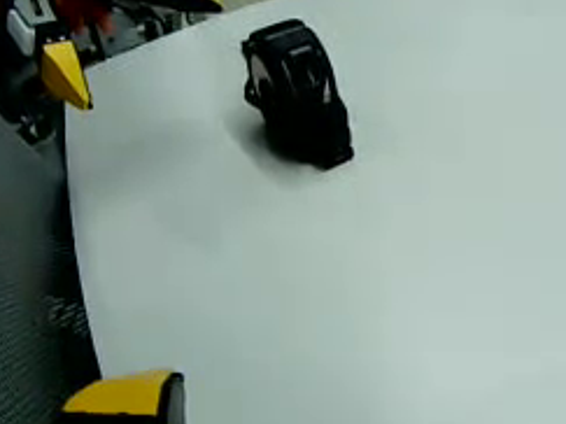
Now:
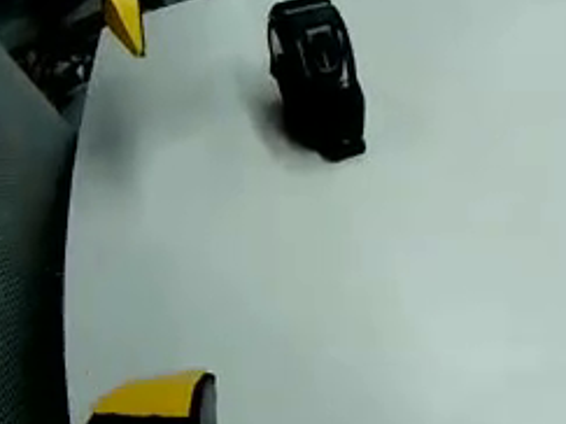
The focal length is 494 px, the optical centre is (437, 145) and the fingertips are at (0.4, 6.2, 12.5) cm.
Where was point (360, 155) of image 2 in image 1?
[349, 164]
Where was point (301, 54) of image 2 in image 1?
[287, 74]
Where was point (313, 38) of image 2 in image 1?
[296, 58]
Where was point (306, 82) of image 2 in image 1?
[291, 101]
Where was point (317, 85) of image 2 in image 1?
[302, 102]
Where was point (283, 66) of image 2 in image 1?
[267, 88]
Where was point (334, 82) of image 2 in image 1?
[317, 98]
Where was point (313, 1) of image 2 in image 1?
[289, 25]
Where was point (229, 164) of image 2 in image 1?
[222, 186]
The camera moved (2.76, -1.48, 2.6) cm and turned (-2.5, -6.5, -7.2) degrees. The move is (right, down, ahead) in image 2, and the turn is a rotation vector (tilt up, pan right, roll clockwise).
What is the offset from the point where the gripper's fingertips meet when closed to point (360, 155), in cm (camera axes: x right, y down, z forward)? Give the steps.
Match in image 1: (349, 164)
Lens distortion: small
With the camera's turn undone = (349, 164) rotated by (2.5, 6.5, 7.2) degrees = (405, 135)
Parallax in x = 405 - 360 = 45 px
Pixels from centre = 405 - 437 = -32 px
Depth = (focal length * move right - pixels from centre * move ahead) / parallax = (494 * 2.76 - (-32) * 2.6) / 45 = (1363.44 - (-83.2)) / 45 = 1446.64 / 45 = 32.1 cm
Right of the camera = (x - centre x) * depth / focal length = (360 - 437) * 32.1 / 494 = -5.0 cm
Down from the camera = (y - centre y) * depth / focal length = (155 - 145) * 32.1 / 494 = 0.6 cm
Offset = (right, down, depth) - fingertips = (-5.0, 0.6, 32.1) - (0.4, 6.2, 12.5) = (-5.4, -5.6, 19.6) cm
Between the fingers? no
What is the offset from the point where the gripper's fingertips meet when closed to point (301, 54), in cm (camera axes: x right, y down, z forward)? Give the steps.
Match in image 1: (287, 74)
Lens distortion: small
With the camera's turn undone = (287, 74) rotated by (2.5, 6.5, 7.2) degrees = (356, 40)
Parallax in x = 356 - 301 = 55 px
Pixels from centre = 356 - 437 = -81 px
Depth = (focal length * move right - pixels from centre * move ahead) / parallax = (494 * 2.76 - (-81) * 2.6) / 55 = (1363.44 - (-210.6)) / 55 = 1574.04 / 55 = 28.6 cm
Right of the camera ~ -8.2 cm
Down from the camera ~ -5.4 cm
Offset = (right, down, depth) - fingertips = (-8.2, -5.4, 28.6) - (0.4, 6.2, 12.5) = (-8.6, -11.6, 16.1) cm
Between the fingers? no
